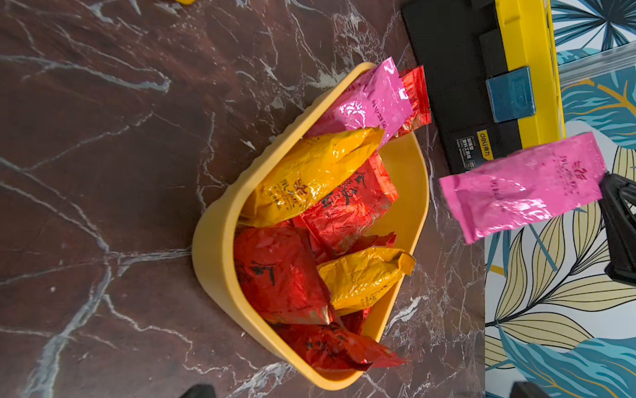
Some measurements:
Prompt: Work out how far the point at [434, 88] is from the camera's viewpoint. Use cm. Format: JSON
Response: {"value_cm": 50.1}

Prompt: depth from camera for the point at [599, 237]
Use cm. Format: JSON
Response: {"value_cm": 58.0}

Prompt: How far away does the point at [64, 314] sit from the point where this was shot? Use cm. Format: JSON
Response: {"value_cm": 17.4}

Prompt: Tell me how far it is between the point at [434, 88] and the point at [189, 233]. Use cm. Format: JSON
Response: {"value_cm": 43.8}

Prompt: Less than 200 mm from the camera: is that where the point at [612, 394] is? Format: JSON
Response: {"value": false}

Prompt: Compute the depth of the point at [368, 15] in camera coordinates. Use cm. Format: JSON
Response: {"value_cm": 41.1}

